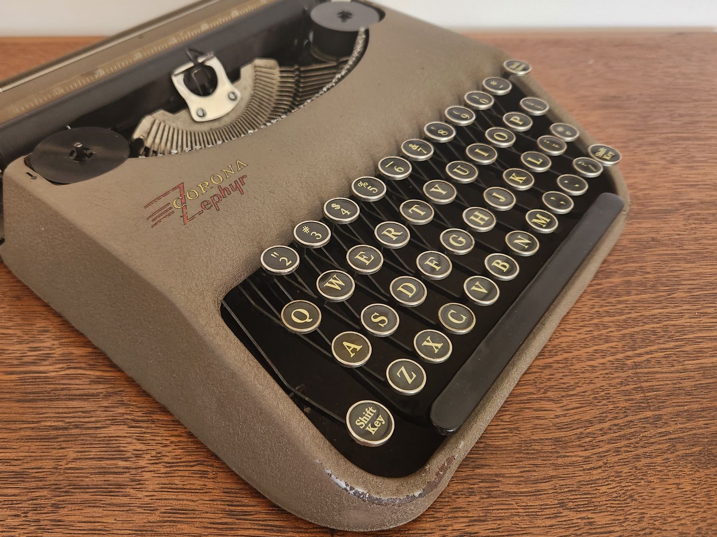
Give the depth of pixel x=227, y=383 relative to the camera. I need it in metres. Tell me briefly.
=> Looking through the camera, pixel x=227, y=383 is about 0.306 metres away.
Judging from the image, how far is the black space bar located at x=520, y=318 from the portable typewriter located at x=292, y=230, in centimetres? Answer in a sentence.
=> The black space bar located at x=520, y=318 and the portable typewriter located at x=292, y=230 are 9.8 centimetres apart.
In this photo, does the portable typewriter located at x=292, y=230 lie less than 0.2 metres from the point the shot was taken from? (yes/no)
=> no
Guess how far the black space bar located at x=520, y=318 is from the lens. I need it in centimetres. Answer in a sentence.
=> The range from the camera to the black space bar located at x=520, y=318 is 35.2 centimetres.
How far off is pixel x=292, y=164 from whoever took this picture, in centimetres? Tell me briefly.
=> The depth of pixel x=292, y=164 is 37.0 centimetres.
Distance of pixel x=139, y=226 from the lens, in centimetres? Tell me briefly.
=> The distance between the lens and pixel x=139, y=226 is 33.2 centimetres.
